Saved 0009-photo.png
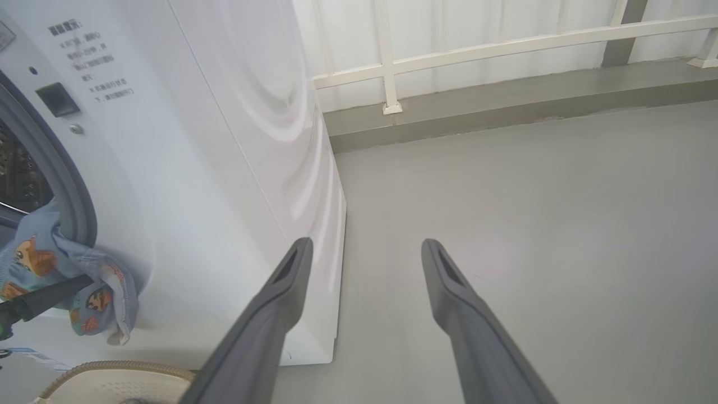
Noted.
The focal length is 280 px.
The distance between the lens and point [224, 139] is 8.5 inches.
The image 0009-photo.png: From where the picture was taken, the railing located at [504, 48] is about 33.0 inches away.
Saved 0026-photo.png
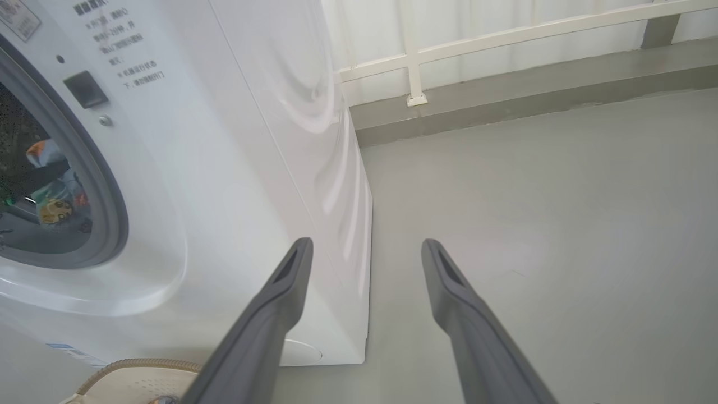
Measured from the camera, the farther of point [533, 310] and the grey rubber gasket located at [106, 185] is point [533, 310].
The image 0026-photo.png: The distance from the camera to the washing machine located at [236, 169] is 7.4 inches.
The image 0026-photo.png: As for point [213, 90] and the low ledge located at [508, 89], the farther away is the low ledge located at [508, 89].
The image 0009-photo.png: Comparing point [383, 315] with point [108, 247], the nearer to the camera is point [108, 247].
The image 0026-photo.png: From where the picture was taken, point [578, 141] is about 28.7 inches away.
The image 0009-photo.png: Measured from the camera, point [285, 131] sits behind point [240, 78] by 3.8 inches.
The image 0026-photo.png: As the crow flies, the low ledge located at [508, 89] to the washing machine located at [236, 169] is 39.1 inches.
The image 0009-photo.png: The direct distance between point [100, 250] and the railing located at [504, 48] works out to 41.9 inches.
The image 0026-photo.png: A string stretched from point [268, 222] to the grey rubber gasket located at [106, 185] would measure 5.9 inches.
